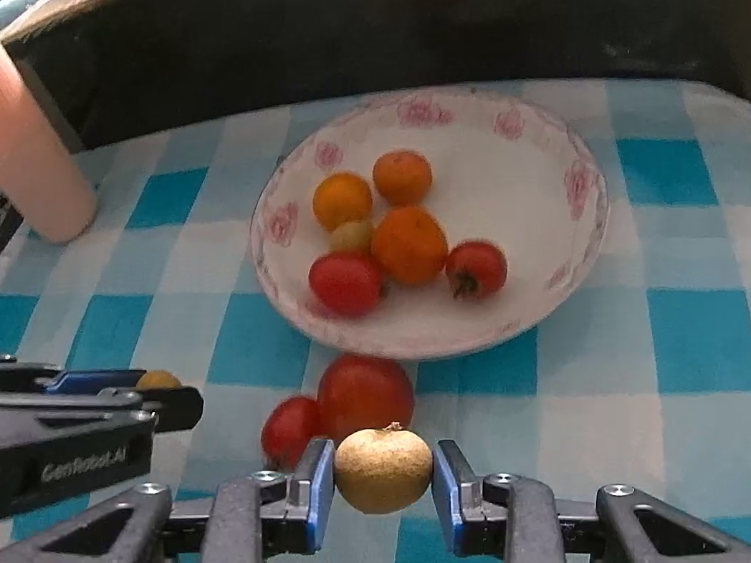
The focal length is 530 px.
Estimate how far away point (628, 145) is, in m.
0.291
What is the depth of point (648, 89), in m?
0.302
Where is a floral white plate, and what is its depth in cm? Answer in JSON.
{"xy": [518, 181], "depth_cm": 28.2}
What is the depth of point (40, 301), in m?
0.334
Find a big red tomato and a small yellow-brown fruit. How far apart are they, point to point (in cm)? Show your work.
Big red tomato: pixel (362, 392), depth: about 21.3 cm
Small yellow-brown fruit: pixel (383, 469), depth: about 13.2 cm
Gap across the image: about 1.3 cm
Depth gap = 21.3 - 13.2 = 8.1 cm
Straight-line distance = sqrt(gap across the image^2 + depth gap^2) = sqrt(1.3^2 + 8.1^2) = 8.2 cm
